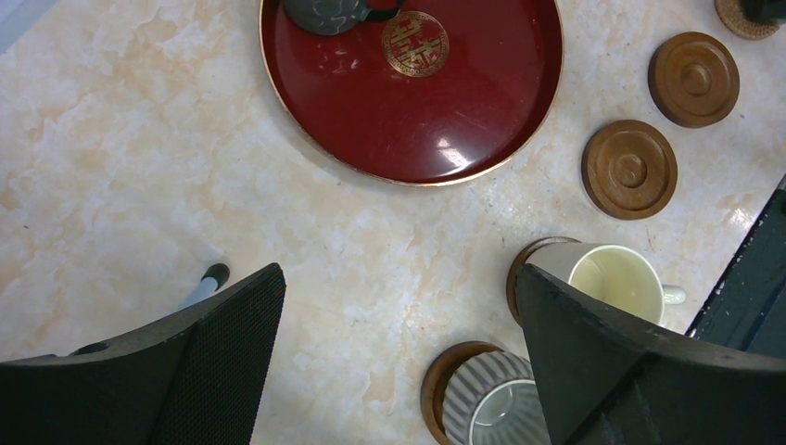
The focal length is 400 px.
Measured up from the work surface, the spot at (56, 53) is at 0.00 meters.
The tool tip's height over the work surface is 0.25 meters.
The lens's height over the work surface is 0.39 meters.
